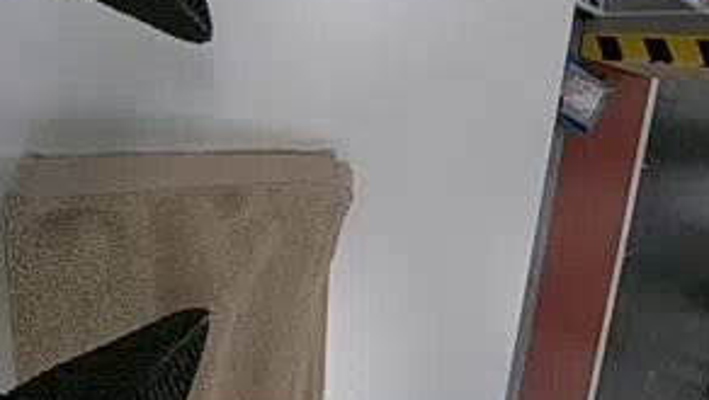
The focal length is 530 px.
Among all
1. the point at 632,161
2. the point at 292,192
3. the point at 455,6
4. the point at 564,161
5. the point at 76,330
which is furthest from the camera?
the point at 632,161

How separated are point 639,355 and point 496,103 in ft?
12.389

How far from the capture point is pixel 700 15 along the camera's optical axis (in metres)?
1.647

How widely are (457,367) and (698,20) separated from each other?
1.784 metres

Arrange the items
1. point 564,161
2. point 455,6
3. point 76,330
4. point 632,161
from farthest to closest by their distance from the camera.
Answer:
point 632,161 > point 564,161 > point 455,6 > point 76,330

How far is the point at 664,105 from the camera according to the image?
110.55 inches

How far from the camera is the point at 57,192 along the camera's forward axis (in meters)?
0.229

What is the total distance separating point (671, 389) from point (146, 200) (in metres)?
5.150

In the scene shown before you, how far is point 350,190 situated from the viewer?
317 mm

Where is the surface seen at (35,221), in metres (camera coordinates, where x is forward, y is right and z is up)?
(0.225, -0.126, -0.008)

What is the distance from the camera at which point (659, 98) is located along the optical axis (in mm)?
2730

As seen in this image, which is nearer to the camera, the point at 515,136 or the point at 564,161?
the point at 515,136

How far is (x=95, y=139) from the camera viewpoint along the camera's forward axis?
23.9cm

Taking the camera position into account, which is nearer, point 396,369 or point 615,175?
point 396,369

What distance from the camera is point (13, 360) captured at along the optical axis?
0.783ft

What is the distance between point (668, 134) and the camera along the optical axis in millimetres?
2968

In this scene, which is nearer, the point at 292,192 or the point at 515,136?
the point at 292,192

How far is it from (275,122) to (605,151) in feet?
8.142

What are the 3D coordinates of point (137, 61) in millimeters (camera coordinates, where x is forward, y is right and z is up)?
(241, -95, 61)

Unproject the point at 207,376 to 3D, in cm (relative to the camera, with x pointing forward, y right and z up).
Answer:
(27.8, -7.3, -8.9)

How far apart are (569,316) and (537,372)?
0.323 metres

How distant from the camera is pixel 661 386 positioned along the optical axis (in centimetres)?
404.6

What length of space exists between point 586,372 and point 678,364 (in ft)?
6.714
